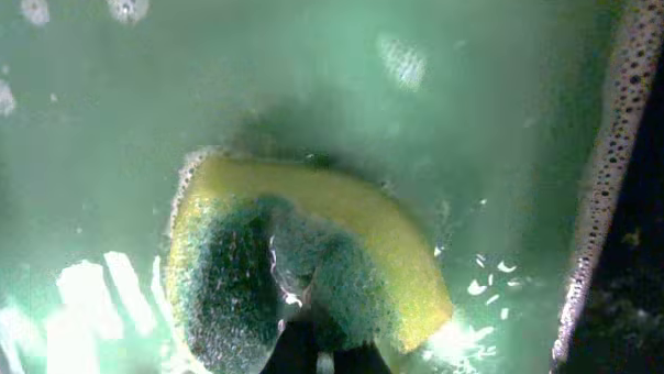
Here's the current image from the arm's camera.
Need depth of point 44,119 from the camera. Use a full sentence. The distance from the camera to point 44,119 is 89 mm.
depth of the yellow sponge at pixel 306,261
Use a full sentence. The z-distance from the camera to the yellow sponge at pixel 306,261 is 82 mm.
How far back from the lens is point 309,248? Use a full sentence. The camera sees point 309,248 at a depth of 81 mm.
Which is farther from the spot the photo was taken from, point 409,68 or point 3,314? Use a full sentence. From the camera's viewpoint, the farther of point 409,68 and point 3,314 is point 3,314.
